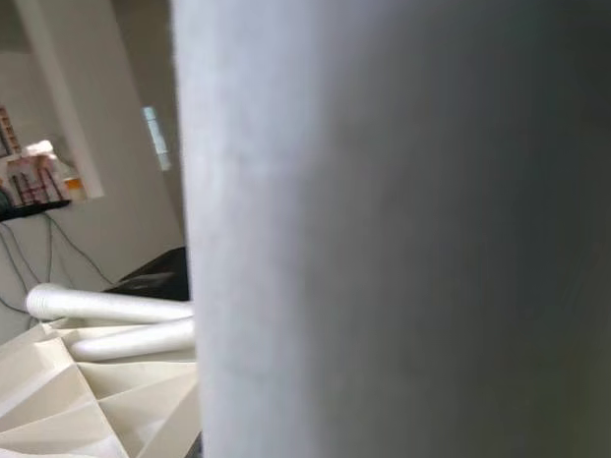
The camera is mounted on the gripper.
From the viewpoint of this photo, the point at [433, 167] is 49 millimeters away.
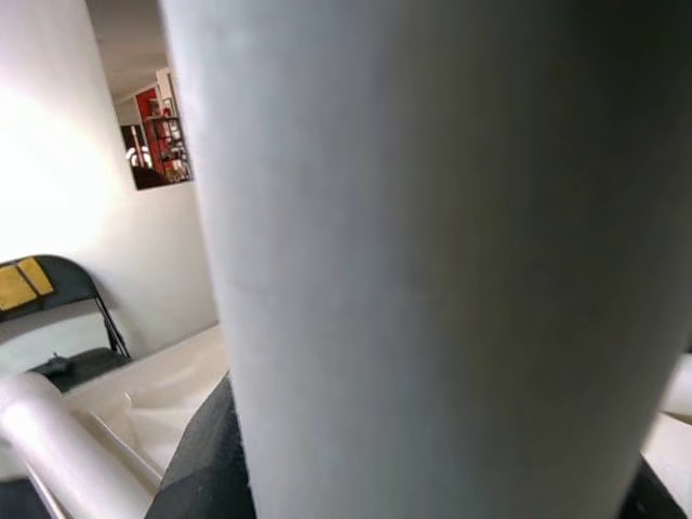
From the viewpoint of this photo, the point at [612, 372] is 71 millimeters away.
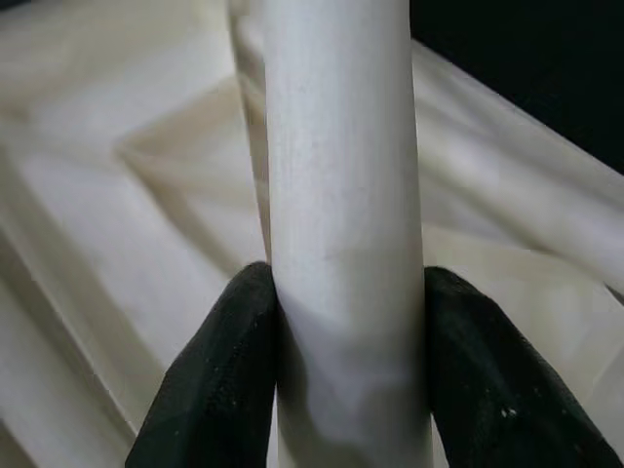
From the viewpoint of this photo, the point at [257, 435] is 67 millimeters away.
